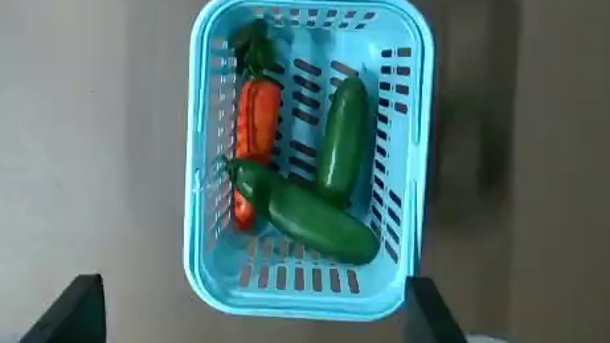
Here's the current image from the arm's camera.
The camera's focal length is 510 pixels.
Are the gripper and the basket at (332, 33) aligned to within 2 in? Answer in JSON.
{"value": false}
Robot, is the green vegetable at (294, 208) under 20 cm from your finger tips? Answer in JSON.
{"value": false}
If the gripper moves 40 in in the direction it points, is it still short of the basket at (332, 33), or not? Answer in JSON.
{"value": false}
